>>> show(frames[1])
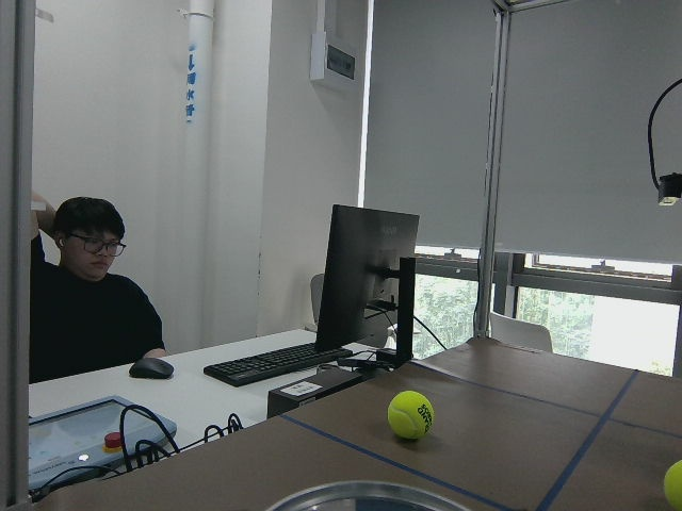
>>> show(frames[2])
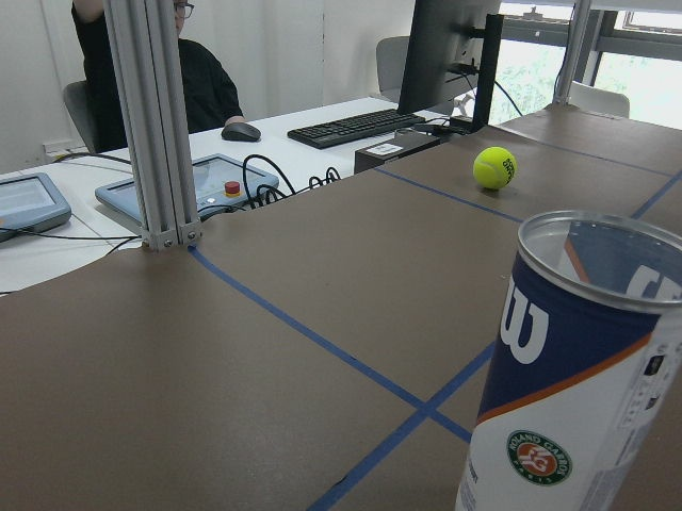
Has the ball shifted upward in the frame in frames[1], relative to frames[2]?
no

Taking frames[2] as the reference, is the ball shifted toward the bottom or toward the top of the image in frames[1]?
toward the bottom

